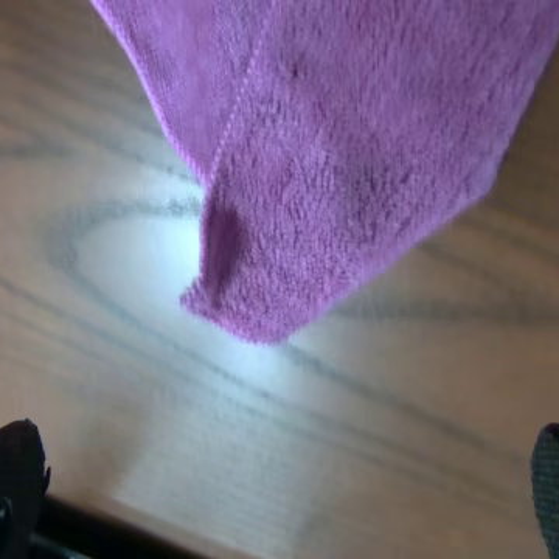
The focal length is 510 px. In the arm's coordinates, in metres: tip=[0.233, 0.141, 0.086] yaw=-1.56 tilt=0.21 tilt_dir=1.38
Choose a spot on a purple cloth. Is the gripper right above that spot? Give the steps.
Purple cloth: pixel (339, 103)
Where the gripper would land: (331, 295)
Offset right in the picture ≈ 0.000 m
Offset up in the picture ≈ 0.059 m
Picture right, in the arm's axes = (cos(yaw), sin(yaw)) = (cos(-1.56), sin(-1.56)) = (0.011, -1.000)
Picture up, in the arm's axes = (-sin(yaw), cos(yaw)) = (1.000, 0.011)
Move = offset right × picture right + offset up × picture up = 0.000 × (0.011, -1.000) + 0.059 × (1.000, 0.011) = (0.059, 0.001) m
New position = tip + move = (0.233, 0.141) + (0.059, 0.001) = (0.292, 0.142) m
Length of the move = √(0.059² + 0.001²) = 0.059 m
Lined up (within 0.02 m)? 0.059 ≥ 0.02, so no
